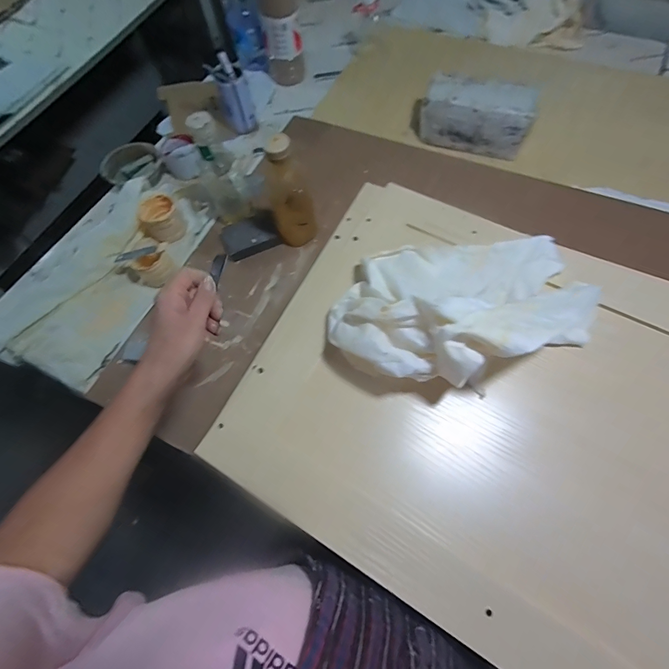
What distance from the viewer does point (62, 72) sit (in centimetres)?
97.2

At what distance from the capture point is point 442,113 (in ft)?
2.37

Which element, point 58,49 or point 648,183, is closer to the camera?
point 648,183

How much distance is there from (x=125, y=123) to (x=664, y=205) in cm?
195.6

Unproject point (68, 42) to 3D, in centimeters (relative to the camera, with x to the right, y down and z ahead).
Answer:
(-82.8, -90.9, 111.5)

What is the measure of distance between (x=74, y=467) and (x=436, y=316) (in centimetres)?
34.7

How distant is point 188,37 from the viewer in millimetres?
1591

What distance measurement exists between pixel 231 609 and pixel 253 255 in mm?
570

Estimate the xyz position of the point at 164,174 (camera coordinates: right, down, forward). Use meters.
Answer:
(-0.384, -0.363, 0.810)

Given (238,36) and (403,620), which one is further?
(238,36)

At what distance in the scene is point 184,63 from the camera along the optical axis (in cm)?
168.8

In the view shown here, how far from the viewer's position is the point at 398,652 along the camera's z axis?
9.14 inches

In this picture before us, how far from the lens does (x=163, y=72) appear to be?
5.360 ft

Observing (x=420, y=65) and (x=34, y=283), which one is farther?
(x=420, y=65)

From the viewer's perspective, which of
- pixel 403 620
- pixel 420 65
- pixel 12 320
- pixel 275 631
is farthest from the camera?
pixel 420 65

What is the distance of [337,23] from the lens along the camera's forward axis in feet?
3.39

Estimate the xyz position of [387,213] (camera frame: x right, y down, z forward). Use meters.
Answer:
(0.066, -0.149, 0.440)

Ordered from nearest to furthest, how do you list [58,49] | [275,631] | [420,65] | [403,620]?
[275,631] < [403,620] < [420,65] < [58,49]

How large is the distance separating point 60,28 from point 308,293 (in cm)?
143.5

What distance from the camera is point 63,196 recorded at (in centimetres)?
150.8

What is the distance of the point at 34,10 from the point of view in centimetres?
112.7

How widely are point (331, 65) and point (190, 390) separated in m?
0.93

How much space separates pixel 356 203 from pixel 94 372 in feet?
1.71
